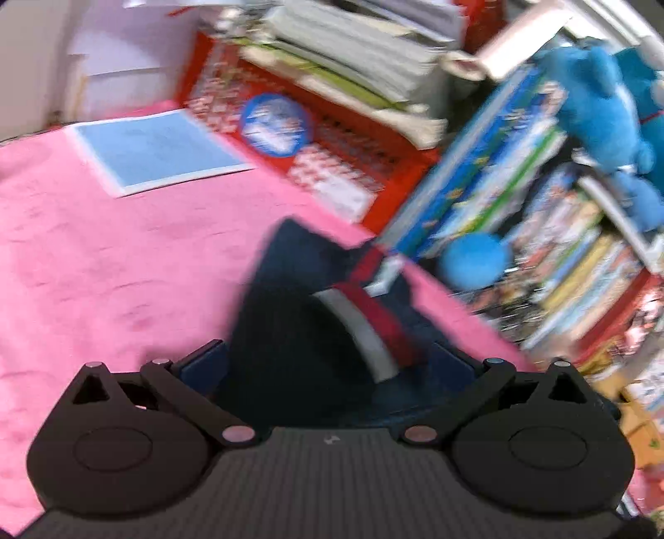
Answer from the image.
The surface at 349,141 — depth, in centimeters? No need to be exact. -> 31
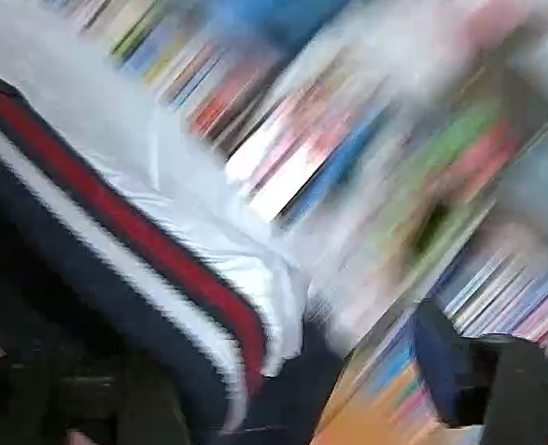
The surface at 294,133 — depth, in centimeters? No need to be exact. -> 58
